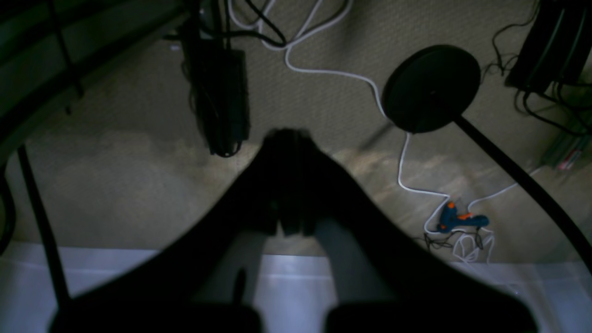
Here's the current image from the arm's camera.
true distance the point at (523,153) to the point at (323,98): 0.578 metres
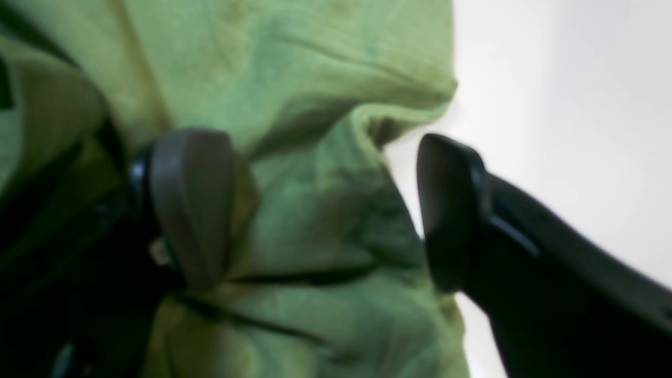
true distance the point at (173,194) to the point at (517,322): 0.071 metres
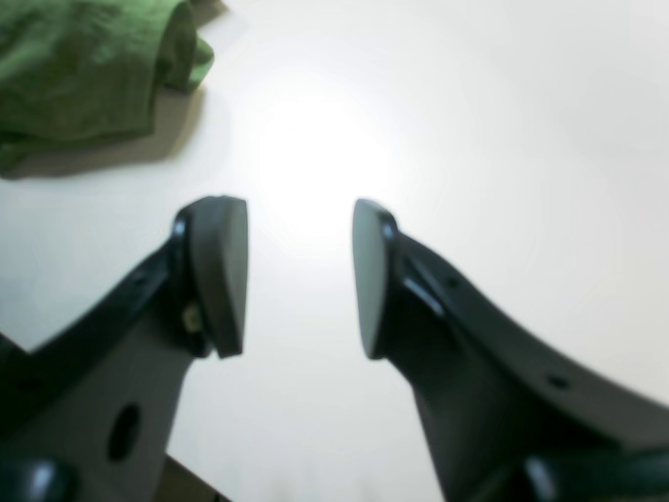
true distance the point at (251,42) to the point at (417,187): 0.189 metres
